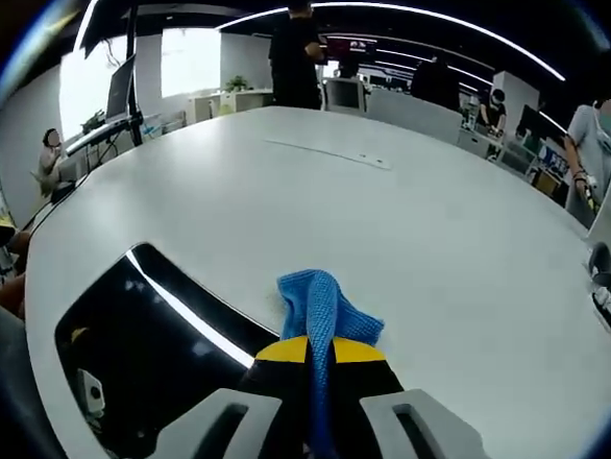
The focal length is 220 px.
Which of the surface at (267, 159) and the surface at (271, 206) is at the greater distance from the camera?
The surface at (267, 159)
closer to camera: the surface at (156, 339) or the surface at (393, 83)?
The surface at (156, 339)
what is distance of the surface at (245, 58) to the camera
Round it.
161 inches
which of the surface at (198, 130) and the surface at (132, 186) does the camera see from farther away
The surface at (198, 130)
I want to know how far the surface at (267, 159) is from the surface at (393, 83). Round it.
229 inches
